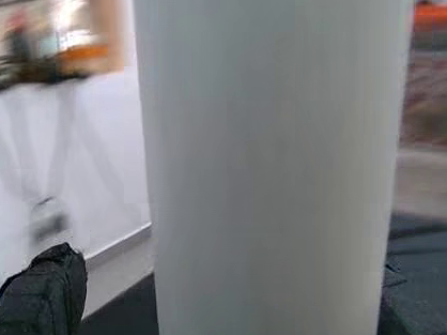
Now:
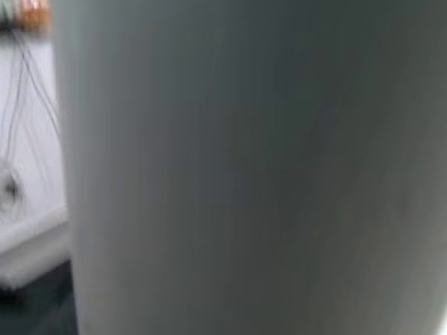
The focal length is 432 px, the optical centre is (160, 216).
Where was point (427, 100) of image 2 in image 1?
out of view
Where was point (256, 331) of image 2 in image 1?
out of view
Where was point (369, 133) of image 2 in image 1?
out of view
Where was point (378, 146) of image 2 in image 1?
out of view
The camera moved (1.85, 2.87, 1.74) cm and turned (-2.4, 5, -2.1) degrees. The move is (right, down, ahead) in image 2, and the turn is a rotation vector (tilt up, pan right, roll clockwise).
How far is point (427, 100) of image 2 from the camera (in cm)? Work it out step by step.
Match in image 1: out of view, so can't triangulate
Estimated depth ≈ 4.1 cm
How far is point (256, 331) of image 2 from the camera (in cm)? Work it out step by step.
Match in image 1: out of view, so can't triangulate
Estimated depth ≈ 5.0 cm
